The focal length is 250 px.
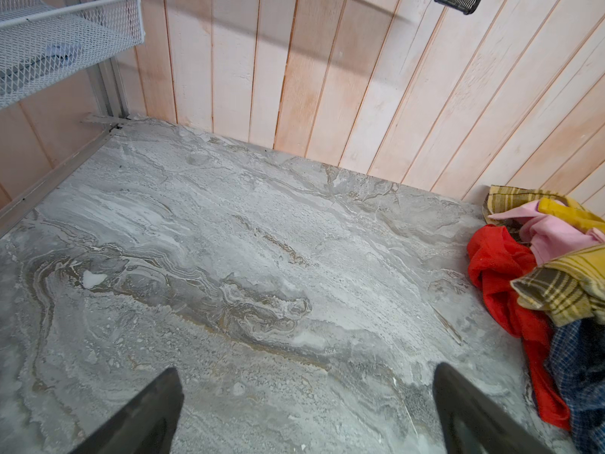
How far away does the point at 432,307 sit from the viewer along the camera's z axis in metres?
0.330

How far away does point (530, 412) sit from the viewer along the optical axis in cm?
27.0

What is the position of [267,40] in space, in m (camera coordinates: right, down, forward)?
(-0.053, -0.267, 0.399)

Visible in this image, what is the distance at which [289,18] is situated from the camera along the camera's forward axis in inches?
14.98

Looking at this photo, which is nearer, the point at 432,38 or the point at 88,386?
the point at 88,386

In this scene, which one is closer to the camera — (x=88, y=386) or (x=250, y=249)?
(x=88, y=386)

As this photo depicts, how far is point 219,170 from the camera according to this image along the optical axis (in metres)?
0.406

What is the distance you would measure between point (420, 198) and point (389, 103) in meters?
0.175

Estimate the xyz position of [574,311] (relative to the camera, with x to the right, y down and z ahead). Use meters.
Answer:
(0.280, 0.081, 0.254)

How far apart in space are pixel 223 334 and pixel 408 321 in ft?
0.709

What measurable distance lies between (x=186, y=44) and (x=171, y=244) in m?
0.307

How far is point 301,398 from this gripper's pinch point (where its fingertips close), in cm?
16.6

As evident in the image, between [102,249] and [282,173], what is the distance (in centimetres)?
26.5

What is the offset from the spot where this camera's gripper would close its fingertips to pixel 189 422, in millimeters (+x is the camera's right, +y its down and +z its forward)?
(-91, 93, 109)

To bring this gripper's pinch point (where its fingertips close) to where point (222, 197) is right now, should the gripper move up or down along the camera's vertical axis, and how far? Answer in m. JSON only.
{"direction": "up", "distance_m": 0.092}

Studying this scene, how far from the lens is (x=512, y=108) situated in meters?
0.436

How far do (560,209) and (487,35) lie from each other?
267mm

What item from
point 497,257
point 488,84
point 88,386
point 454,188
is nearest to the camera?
point 88,386

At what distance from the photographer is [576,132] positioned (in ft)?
1.484

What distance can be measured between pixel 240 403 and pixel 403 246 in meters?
0.297

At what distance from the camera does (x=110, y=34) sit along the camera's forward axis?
0.294 metres

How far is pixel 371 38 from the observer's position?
15.29 inches

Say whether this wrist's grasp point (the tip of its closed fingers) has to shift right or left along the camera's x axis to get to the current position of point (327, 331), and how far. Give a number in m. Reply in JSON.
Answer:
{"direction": "right", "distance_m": 0.026}

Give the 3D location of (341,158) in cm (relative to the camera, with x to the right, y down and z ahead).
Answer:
(7.9, -12.7, 51.4)

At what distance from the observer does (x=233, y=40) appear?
1.318ft

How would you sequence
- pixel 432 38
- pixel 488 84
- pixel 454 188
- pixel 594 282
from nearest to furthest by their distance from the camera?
pixel 594 282, pixel 432 38, pixel 488 84, pixel 454 188
